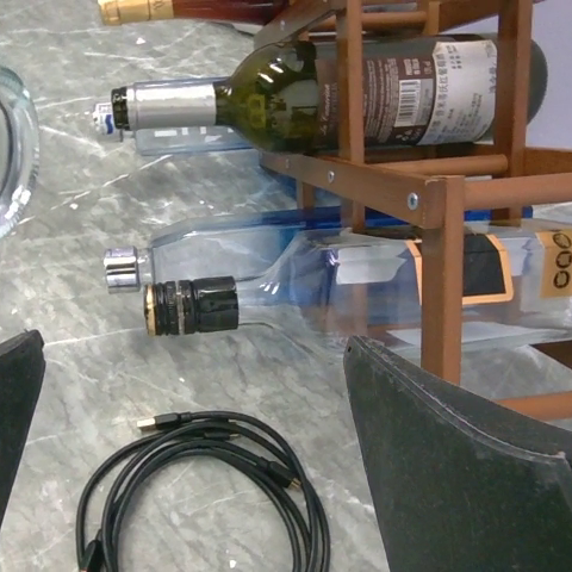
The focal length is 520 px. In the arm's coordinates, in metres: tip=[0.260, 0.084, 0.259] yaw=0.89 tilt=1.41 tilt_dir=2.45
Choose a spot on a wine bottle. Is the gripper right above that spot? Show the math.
Wine bottle: at (427, 74)
Spot straight below the gripper: (189, 493)
Error right in the image ≈ 0.147 m
Error up in the image ≈ 0.226 m
Image right, in the arm's axes = (cos(yaw), sin(yaw)) = (cos(0.89), sin(0.89)) = (0.629, 0.777)
Image up, in the arm's axes = (-sin(yaw), cos(yaw)) = (-0.777, 0.629)
Move = error right × image right + error up × image up = 0.147 × (0.629, 0.777) + 0.226 × (-0.777, 0.629) = (-0.083, 0.256) m
New position = tip + move = (0.260, 0.084) + (-0.083, 0.256) = (0.177, 0.340) m
Distance to move = √((-0.083)² + 0.256²) = 0.269 m
Lined up (within 0.02 m)? 0.269 ≥ 0.02, so no
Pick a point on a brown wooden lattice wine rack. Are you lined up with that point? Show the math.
Brown wooden lattice wine rack: at (406, 181)
Spot straight below the gripper: (189, 493)
Error right in the image ≈ 0.093 m
Error up in the image ≈ 0.095 m
Image right, in the arm's axes = (cos(yaw), sin(yaw)) = (cos(0.89), sin(0.89)) = (0.629, 0.777)
Image up, in the arm's axes = (-sin(yaw), cos(yaw)) = (-0.777, 0.629)
Move = error right × image right + error up × image up = 0.093 × (0.629, 0.777) + 0.095 × (-0.777, 0.629) = (-0.015, 0.132) m
New position = tip + move = (0.260, 0.084) + (-0.015, 0.132) = (0.245, 0.216) m
Distance to move = √((-0.015)² + 0.132²) = 0.133 m
Lined up (within 0.02 m)? 0.133 ≥ 0.02, so no
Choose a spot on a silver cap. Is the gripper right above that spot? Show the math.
Silver cap: at (118, 256)
Spot straight below the gripper: (189, 493)
Error right in the image ≈ -0.053 m
Error up in the image ≈ 0.142 m
Image right, in the arm's axes = (cos(yaw), sin(yaw)) = (cos(0.89), sin(0.89)) = (0.629, 0.777)
Image up, in the arm's axes = (-sin(yaw), cos(yaw)) = (-0.777, 0.629)
Move = error right × image right + error up × image up = -0.053 × (0.629, 0.777) + 0.142 × (-0.777, 0.629) = (-0.144, 0.048) m
New position = tip + move = (0.260, 0.084) + (-0.144, 0.048) = (0.116, 0.132) m
Distance to move = √((-0.144)² + 0.048²) = 0.152 m
Lined up (within 0.02 m)? 0.152 ≥ 0.02, so no
